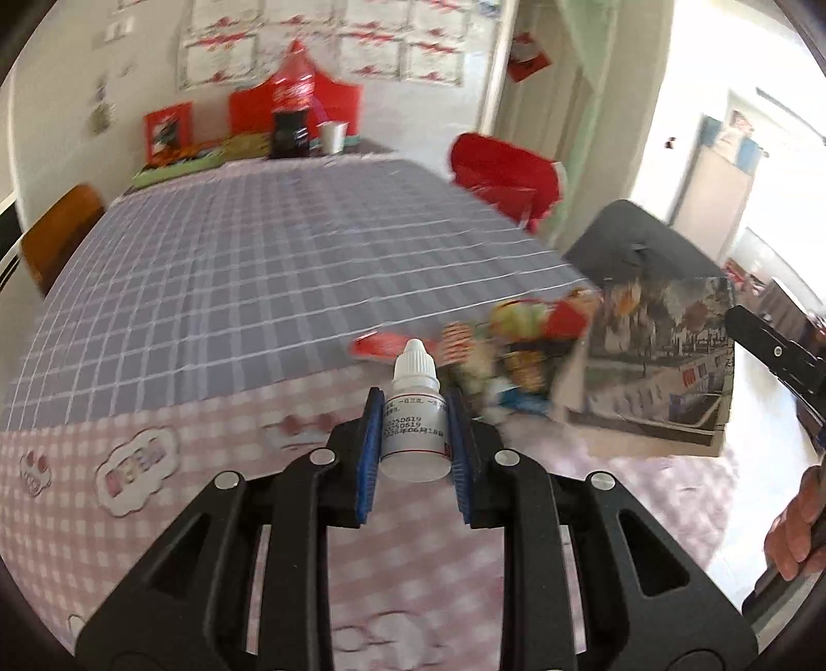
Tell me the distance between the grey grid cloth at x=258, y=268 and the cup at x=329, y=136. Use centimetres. 63.1 centimetres
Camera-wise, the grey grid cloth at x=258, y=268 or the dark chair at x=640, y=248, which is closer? the grey grid cloth
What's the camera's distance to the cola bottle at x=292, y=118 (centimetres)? 68.7 centimetres
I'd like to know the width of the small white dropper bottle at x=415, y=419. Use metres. 0.021 metres
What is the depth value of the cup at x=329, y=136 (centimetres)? 77.7 centimetres
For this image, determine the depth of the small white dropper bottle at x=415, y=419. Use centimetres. 10.2 centimetres
